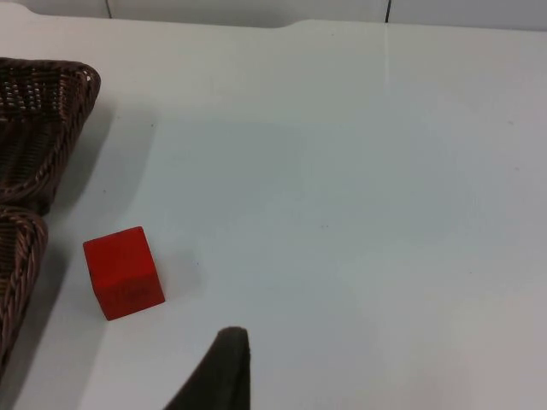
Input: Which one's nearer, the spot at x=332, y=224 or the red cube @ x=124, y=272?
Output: The red cube @ x=124, y=272.
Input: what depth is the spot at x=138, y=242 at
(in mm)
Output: Approximately 417 millimeters.
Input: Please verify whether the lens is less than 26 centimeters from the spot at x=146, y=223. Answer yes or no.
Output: No.
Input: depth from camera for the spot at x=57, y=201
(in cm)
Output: Approximately 51.1 centimeters.
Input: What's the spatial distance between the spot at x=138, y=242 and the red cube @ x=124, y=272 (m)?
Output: Approximately 0.030 meters.
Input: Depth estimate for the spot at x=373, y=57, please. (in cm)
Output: Approximately 67.0 centimeters.
